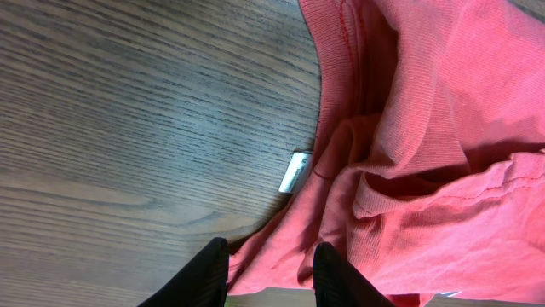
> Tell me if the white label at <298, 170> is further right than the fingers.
Yes.
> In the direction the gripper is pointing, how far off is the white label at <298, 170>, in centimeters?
7 cm.
